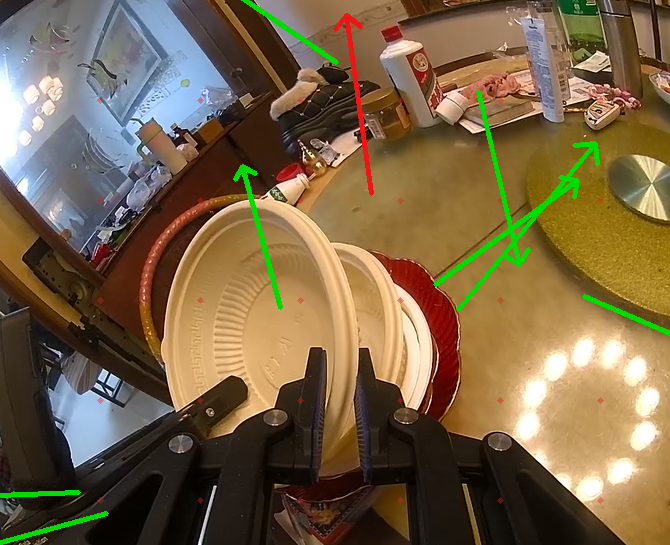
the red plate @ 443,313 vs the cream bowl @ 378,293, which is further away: The red plate
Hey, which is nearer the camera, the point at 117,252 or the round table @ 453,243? The round table @ 453,243
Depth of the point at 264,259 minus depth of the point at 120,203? Approximately -836 mm
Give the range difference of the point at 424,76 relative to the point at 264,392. Approximately 225 mm
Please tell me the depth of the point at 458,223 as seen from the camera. Approximately 339 mm
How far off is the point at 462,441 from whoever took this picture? Approximately 71 mm
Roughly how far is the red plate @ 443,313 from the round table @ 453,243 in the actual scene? Approximately 157 mm
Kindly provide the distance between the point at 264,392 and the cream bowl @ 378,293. Approximately 95 mm
